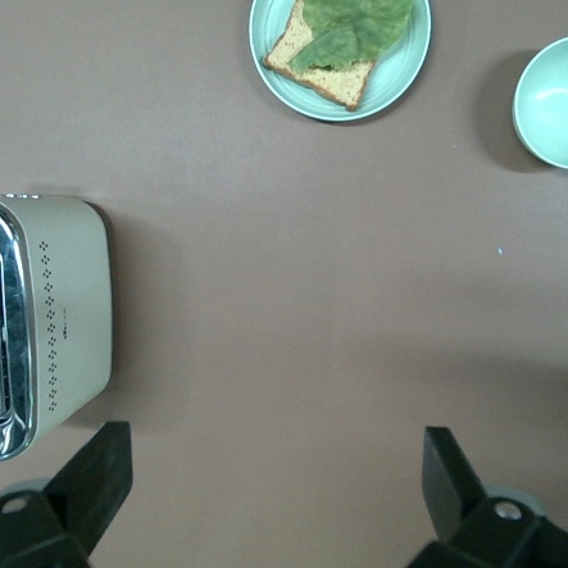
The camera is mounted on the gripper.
Relative to the gripper, the toaster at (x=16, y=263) is on the left.
The estimated depth of the toaster from the camera is 44.0 cm.
The TCP, moving up or down in the tool frame to center on the toaster, needs to go 4.0 cm up.
